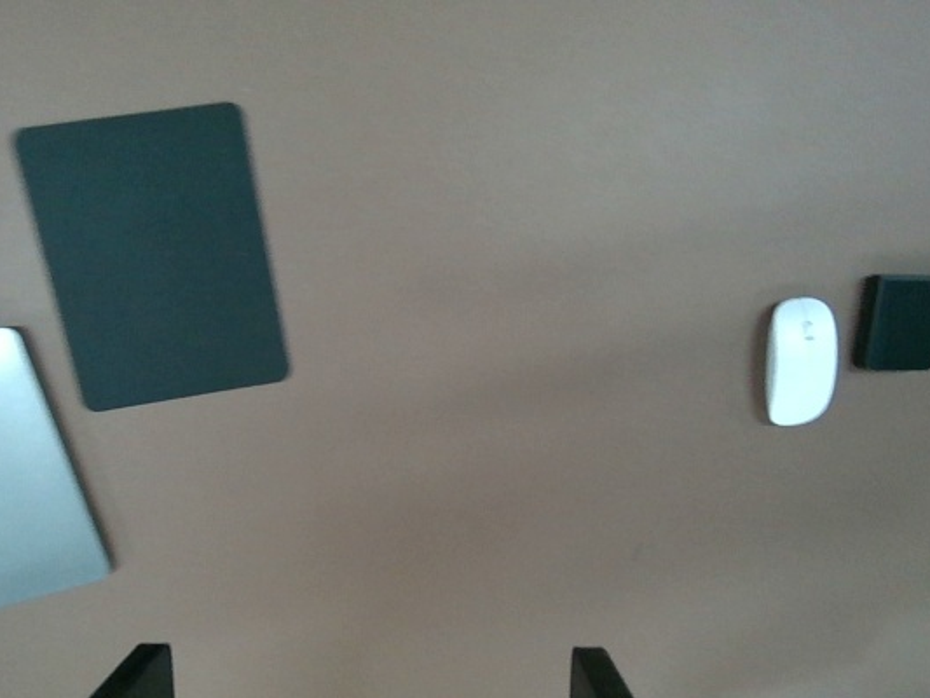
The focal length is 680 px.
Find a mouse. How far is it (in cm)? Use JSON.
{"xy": [801, 365], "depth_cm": 57.9}
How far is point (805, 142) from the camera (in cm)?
55.8
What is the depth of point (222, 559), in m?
0.572
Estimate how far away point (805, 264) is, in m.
0.584
